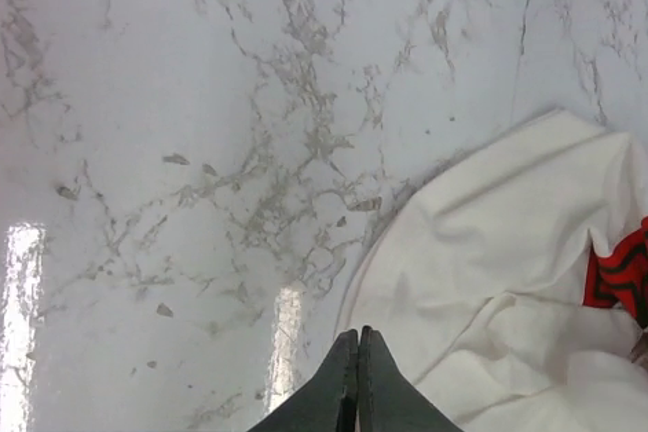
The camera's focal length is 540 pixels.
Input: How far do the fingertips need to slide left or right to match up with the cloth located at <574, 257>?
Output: right by 17.8cm
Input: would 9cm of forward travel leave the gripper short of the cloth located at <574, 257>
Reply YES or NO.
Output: YES
